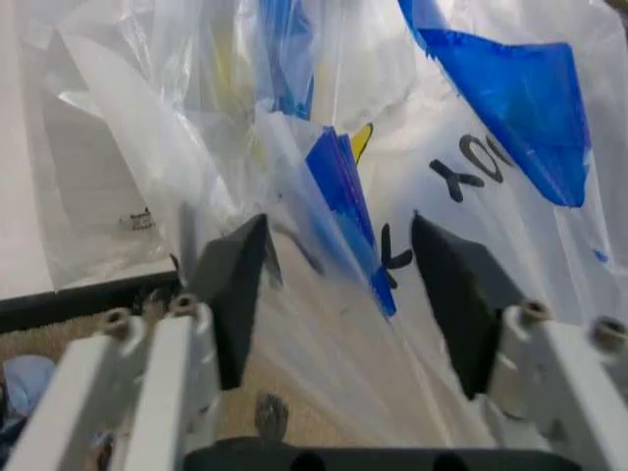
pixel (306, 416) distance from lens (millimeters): 530
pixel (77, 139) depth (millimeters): 224
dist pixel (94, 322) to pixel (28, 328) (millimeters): 69
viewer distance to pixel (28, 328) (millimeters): 396
